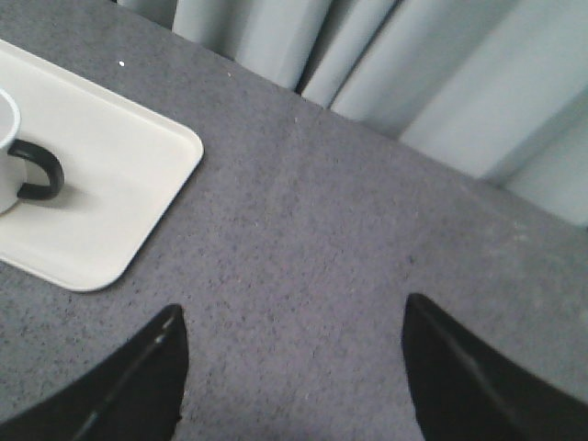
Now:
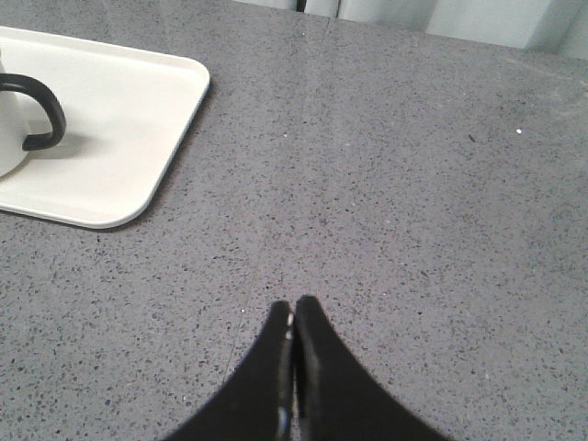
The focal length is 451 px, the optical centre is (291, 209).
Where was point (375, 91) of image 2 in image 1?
[343, 194]
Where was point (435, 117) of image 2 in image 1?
[387, 232]
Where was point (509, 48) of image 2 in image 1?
[464, 175]
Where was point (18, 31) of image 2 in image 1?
[32, 58]
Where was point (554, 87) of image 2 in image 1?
[491, 223]
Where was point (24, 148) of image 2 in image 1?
[18, 195]
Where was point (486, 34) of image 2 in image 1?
[449, 156]
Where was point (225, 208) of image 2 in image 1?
[189, 287]
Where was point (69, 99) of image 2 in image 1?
[68, 143]
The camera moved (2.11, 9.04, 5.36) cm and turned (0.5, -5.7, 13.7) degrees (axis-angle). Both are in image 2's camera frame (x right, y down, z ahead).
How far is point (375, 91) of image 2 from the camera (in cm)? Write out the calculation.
Match in image 1: (343, 194)
Lens distortion: small
Corrected for the turn = (343, 194) rotated by (-0.5, 5.7, -13.7) degrees = (384, 180)
Shift in y = 180 - 91 = 89 px
Pixels from centre = 180 - 209 = -29 px
Depth = (focal length · move down - pixels from centre · move ahead) / shift = (451 · 9.04 - (-29) · 5.36) / 89 = (4077.04 - (-155.44)) / 89 = 4232.48 / 89 = 47.6 cm
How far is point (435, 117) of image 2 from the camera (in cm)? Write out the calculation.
Match in image 1: (387, 232)
Lens distortion: small
Corrected for the turn = (387, 232) rotated by (-0.5, 5.7, -13.7) degrees = (438, 207)
Shift in y = 207 - 117 = 90 px
Pixels from centre = 207 - 209 = -2 px
Depth = (focal length · move down - pixels from centre · move ahead) / shift = (451 · 9.04 - (-2) · 5.36) / 90 = (4077.04 - (-10.72)) / 90 = 4087.76 / 90 = 45.4 cm
